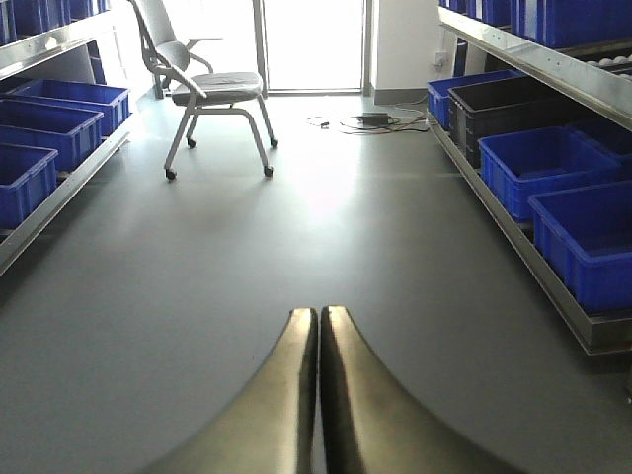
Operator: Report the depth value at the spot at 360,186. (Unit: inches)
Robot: 95.2 inches, roughly.
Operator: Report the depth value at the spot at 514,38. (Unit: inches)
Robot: 61.1 inches, roughly.
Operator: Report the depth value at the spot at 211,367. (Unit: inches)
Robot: 54.6 inches, roughly.
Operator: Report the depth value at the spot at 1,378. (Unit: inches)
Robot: 54.1 inches, roughly.
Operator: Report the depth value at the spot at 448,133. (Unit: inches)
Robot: 94.6 inches, roughly.
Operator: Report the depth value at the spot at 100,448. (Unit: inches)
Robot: 46.0 inches, roughly.
